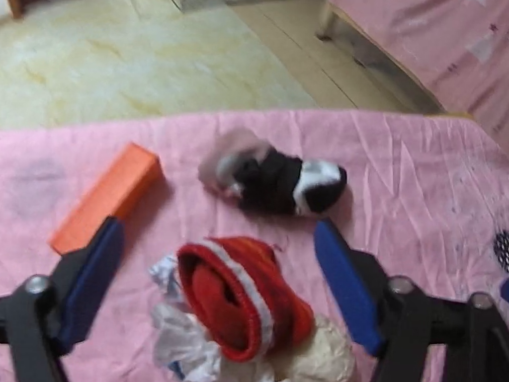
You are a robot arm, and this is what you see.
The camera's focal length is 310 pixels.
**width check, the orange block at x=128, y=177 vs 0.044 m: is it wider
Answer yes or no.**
no

